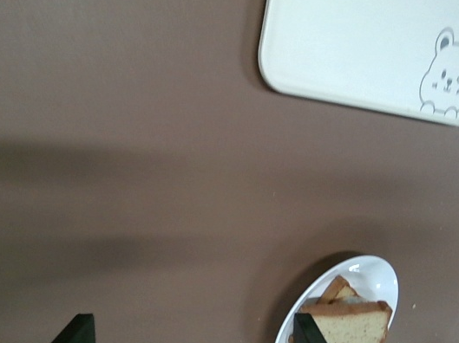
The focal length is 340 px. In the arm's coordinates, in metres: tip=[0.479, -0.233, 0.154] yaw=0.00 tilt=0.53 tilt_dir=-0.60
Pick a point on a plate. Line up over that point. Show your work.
Plate: pixel (370, 274)
Where the gripper would land: (127, 208)
Error right in the image ≈ 0.307 m
Error up in the image ≈ -0.155 m
Image right, in the arm's axes = (cos(yaw), sin(yaw)) = (cos(0.00), sin(0.00)) = (1.000, 0.000)
Image up, in the arm's axes = (-sin(yaw), cos(yaw)) = (0.000, 1.000)
Move = error right × image right + error up × image up = 0.307 × (1.000, 0.000) + (-0.155) × (0.000, 1.000) = (0.307, -0.155) m
Target = tip + move = (0.479, -0.233) + (0.307, -0.155) = (0.786, -0.388) m
Length of the move = √(0.307² + (-0.155)²) = 0.344 m
Lined up before the move (within 0.02 m)? 0.344 ≥ 0.02, so no
